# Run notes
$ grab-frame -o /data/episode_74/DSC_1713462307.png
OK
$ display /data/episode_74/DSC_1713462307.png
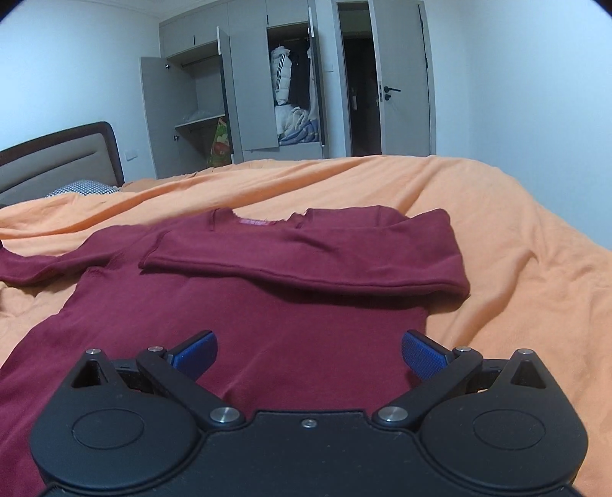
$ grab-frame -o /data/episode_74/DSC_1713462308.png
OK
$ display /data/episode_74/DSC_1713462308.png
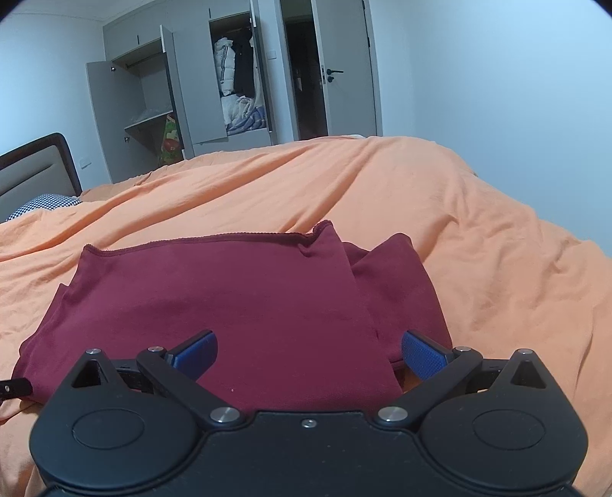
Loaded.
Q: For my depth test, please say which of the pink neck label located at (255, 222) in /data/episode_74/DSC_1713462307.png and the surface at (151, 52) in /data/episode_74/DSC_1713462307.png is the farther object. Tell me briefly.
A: I'd go with the surface at (151, 52) in /data/episode_74/DSC_1713462307.png.
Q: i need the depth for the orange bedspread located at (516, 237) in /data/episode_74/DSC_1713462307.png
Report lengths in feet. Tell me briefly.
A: It's 0.9 feet away.
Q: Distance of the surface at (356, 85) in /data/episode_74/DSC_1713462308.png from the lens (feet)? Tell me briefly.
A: 7.4 feet from the camera.
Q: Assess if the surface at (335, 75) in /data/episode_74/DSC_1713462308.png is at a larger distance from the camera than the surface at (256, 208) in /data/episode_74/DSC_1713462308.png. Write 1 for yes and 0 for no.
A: 1
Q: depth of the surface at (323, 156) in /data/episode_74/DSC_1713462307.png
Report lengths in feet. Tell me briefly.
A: I'd say 8.9 feet.
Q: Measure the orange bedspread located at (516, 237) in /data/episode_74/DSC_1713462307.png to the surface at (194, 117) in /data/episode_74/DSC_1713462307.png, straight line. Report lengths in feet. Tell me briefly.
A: The distance is about 11.8 feet.
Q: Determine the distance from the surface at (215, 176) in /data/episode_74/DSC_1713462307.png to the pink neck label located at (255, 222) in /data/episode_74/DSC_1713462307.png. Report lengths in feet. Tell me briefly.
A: Estimated: 1.4 feet.
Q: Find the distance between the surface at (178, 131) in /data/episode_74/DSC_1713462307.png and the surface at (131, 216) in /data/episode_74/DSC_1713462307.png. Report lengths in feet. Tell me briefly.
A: Approximately 9.9 feet.
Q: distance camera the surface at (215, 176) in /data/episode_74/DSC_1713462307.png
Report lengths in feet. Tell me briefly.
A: It's 2.4 feet away.
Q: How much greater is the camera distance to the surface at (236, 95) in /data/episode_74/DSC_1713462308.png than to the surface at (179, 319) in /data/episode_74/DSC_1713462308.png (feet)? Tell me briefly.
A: About 7.4 feet.
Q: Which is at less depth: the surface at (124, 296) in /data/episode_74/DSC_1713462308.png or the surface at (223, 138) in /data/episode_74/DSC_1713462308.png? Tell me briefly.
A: That's the surface at (124, 296) in /data/episode_74/DSC_1713462308.png.
